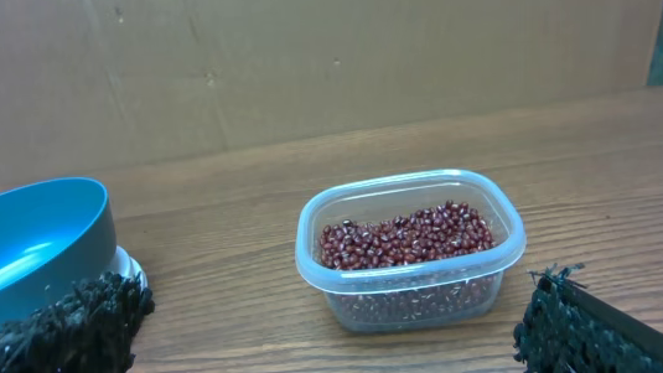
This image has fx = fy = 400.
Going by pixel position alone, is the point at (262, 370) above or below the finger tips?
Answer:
In the photo, the point at (262, 370) is below the finger tips.
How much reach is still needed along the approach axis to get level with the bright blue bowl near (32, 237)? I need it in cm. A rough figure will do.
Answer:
About 23 cm.
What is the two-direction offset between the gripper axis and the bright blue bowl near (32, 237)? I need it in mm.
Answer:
Move the gripper 290 mm to the left and 161 mm down.
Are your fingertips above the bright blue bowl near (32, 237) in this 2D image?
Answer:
No.
